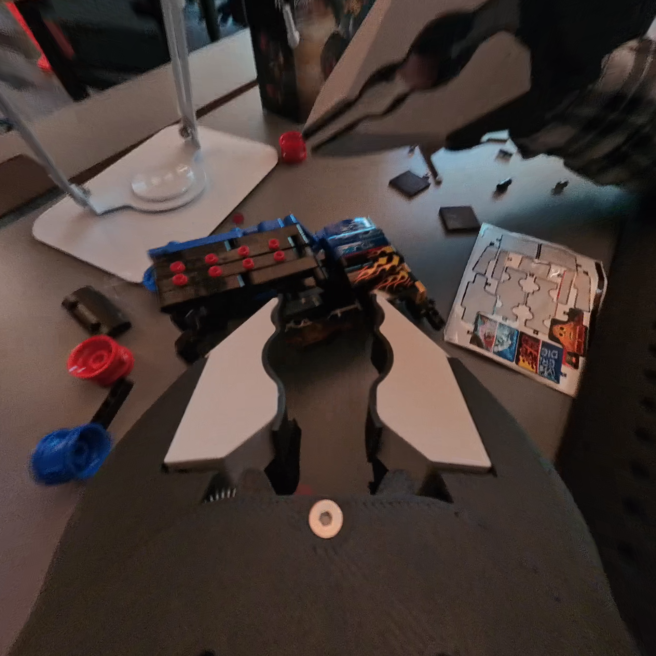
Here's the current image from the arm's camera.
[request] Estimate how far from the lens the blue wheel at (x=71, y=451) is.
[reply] That's 15 centimeters.
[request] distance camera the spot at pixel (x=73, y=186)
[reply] About 25 centimeters from the camera.
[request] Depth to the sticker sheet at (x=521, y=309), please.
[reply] Roughly 22 centimeters from the viewpoint.
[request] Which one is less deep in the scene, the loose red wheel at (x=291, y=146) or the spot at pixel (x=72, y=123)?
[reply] The loose red wheel at (x=291, y=146), by the look of it.
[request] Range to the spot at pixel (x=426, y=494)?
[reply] About 7 centimeters.
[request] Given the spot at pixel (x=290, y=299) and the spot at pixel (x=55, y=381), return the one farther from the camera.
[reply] The spot at pixel (x=55, y=381) is deeper.
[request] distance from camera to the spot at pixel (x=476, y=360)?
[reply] 20 centimeters.
